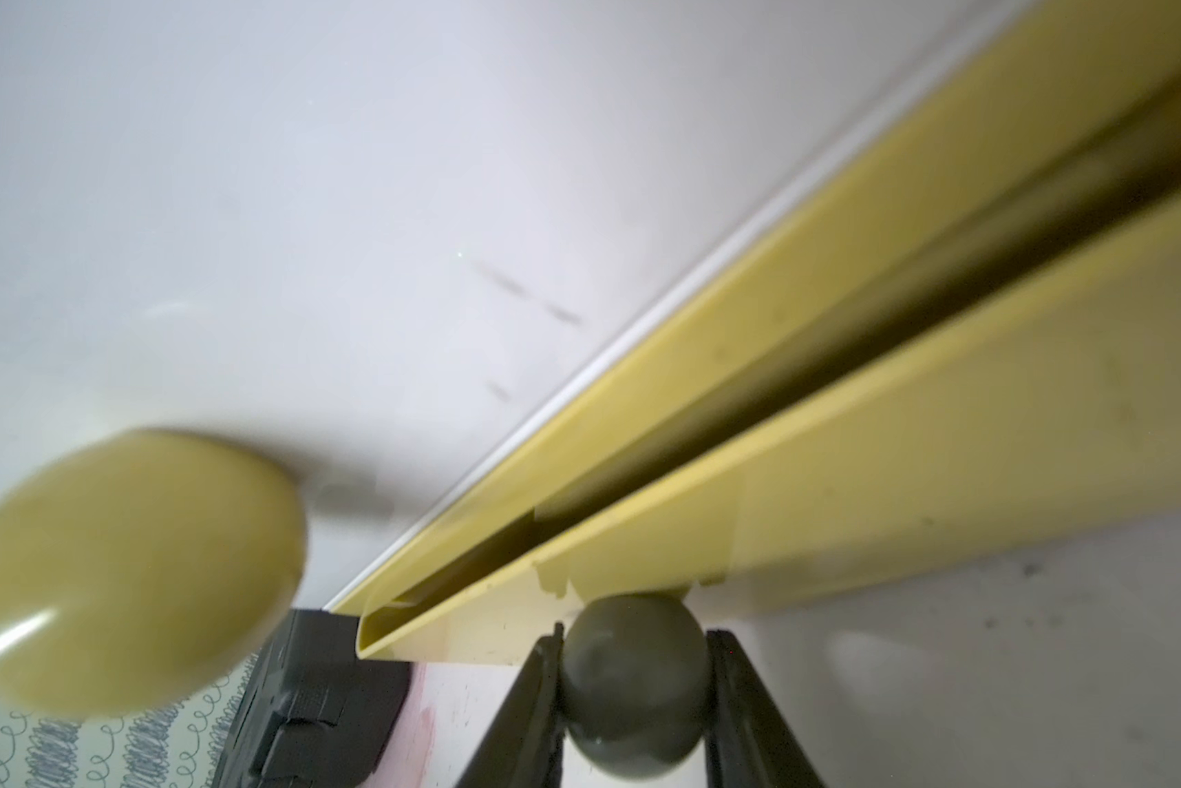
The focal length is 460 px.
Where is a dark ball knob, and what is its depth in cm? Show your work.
Pixel: (634, 645)
Opposite edges: (562, 686), (709, 686)
Size in pixels = 709 - 562 = 147 px
Real size ≈ 2.5 cm
Depth = focal length · real size / size in pixels = 460 · 2.5 / 147 = 7.8 cm
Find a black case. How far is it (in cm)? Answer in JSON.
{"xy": [322, 702], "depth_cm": 24.1}
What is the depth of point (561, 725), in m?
0.081
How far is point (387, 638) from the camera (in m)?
0.121
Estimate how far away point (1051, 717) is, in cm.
6.7
